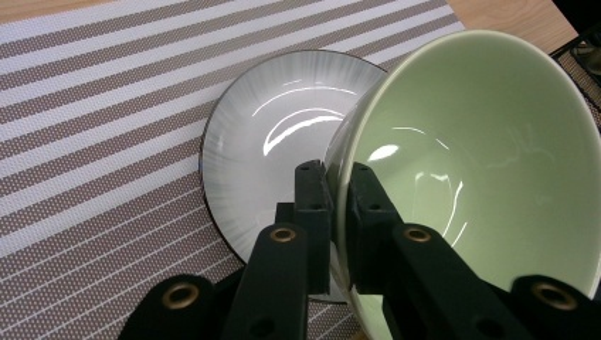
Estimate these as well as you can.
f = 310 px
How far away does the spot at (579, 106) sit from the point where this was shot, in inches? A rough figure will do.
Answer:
Roughly 5 in from the viewpoint.
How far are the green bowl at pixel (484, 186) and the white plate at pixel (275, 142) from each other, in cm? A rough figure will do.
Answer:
roughly 14 cm
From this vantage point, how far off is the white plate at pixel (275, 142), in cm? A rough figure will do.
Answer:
I'd say 23 cm.
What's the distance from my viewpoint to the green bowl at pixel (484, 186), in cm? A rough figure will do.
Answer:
It's about 18 cm away.
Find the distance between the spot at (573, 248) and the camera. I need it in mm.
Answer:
About 146 mm from the camera.
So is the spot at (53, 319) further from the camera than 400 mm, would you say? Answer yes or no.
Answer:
No
